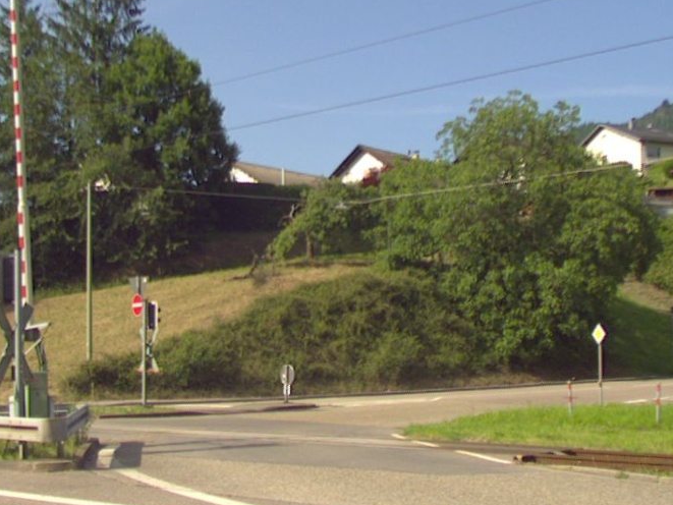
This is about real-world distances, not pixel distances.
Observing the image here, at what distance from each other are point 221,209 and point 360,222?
12563 millimetres

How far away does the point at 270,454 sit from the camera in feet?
48.9

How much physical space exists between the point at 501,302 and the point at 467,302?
1.69m

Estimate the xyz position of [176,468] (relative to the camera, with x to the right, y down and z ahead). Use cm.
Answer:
(-209, 274, 1296)

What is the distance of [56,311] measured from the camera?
51.3 meters

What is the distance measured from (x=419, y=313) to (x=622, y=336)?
1799 cm

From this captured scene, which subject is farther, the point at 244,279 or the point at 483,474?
the point at 244,279

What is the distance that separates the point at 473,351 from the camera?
5177 centimetres

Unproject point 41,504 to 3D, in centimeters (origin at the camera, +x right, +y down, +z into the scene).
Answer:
(-293, 242, 965)

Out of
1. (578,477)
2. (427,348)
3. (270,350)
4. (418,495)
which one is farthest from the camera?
(427,348)

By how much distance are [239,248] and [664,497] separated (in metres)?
53.9

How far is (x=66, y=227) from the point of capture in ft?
215

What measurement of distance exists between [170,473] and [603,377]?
4720 centimetres

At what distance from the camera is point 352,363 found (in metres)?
46.6

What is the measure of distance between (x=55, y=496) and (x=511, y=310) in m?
47.1

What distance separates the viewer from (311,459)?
14.2 m

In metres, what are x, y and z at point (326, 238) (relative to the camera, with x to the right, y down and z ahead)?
(-0.63, -0.70, 54.94)

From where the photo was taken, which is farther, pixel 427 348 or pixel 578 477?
pixel 427 348

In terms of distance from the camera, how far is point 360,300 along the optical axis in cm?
4877

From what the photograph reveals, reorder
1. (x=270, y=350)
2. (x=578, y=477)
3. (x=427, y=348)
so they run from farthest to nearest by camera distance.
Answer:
(x=427, y=348) → (x=270, y=350) → (x=578, y=477)

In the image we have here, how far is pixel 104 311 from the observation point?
49583 mm

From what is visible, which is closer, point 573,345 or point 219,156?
point 573,345

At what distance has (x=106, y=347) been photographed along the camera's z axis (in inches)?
1716
